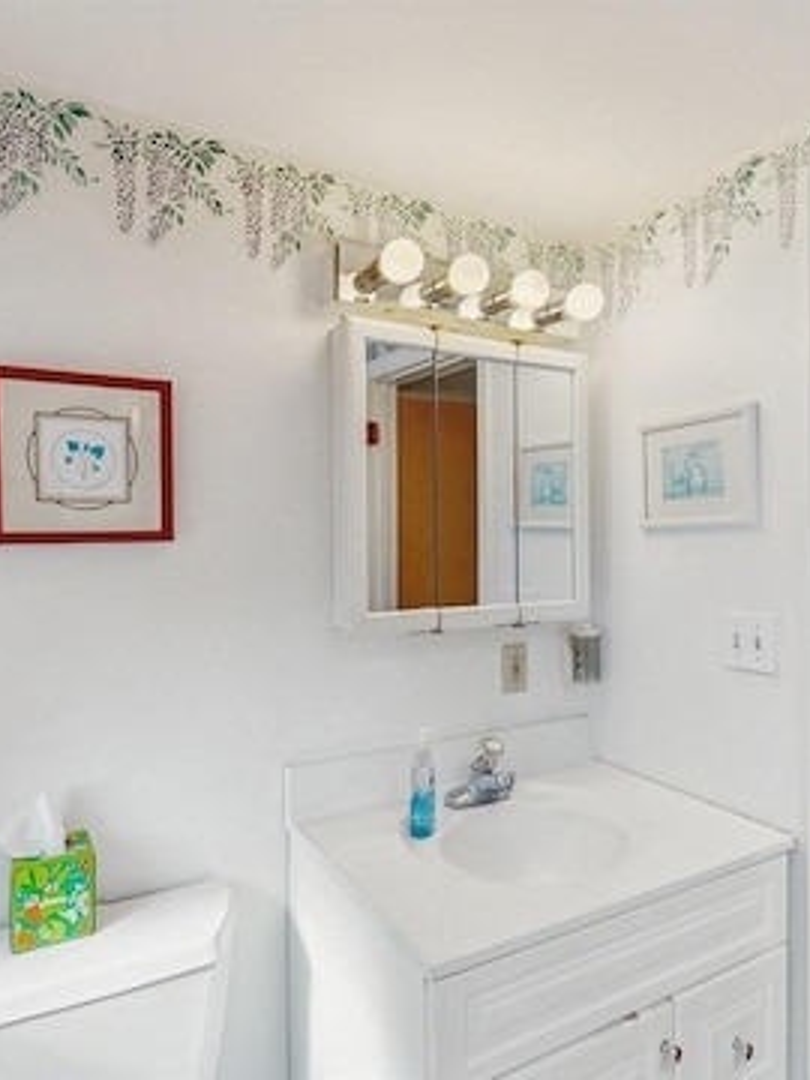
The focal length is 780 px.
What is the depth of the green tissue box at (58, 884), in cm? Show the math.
Endpoints: (69, 831), (68, 942)
Actual size ≈ 17.9 cm
Apparent size = √((69 - 68)² + (942 - 831)²) = 111 px
Distance from the camera = focal length · actual size / apparent size = 780 · 17.9 / 111 = 125.8 cm
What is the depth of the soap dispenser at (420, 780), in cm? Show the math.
Endpoints: (426, 731), (419, 841)
Actual size ≈ 21.8 cm
Apparent size = √((426 - 419)² + (841 - 731)²) = 110 px
Distance from the camera = focal length · actual size / apparent size = 780 · 21.8 / 110 = 154.6 cm
